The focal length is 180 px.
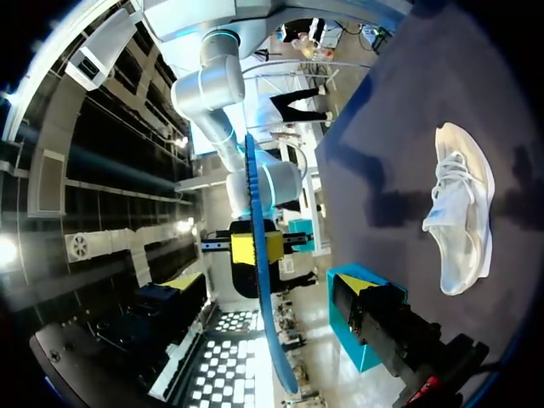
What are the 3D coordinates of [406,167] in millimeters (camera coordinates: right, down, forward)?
(342, -101, 348)

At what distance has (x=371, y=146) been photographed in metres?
0.483

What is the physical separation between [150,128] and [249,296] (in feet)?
23.556

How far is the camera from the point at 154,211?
18.164ft

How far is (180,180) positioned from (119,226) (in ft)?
11.935

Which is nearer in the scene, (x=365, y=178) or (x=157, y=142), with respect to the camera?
(x=365, y=178)

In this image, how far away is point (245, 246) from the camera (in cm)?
14.8

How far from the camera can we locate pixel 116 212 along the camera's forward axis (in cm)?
380.3

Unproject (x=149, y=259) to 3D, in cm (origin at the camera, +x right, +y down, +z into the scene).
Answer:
(-417.8, 177.0, 498.8)

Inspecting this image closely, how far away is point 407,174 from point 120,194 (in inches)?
240.64

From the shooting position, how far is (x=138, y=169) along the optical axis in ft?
15.115

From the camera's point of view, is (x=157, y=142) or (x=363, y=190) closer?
(x=363, y=190)

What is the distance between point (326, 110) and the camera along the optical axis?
2.256m

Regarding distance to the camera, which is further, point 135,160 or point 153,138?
point 153,138

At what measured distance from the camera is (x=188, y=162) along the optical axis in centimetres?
728.3

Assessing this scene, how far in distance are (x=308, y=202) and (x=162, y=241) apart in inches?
246.72

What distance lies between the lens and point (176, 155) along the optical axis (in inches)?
263.87
